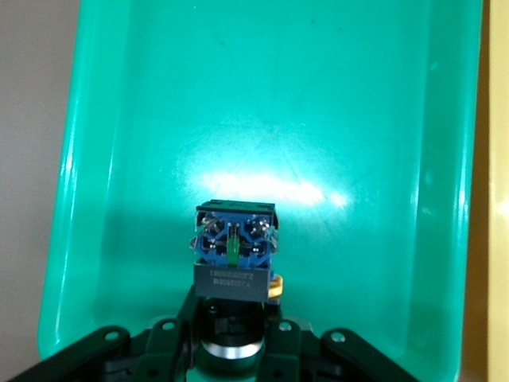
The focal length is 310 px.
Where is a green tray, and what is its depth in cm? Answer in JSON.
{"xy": [328, 111], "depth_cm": 21.5}
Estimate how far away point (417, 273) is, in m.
0.21
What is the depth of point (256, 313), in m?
0.13
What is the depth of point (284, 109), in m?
0.21
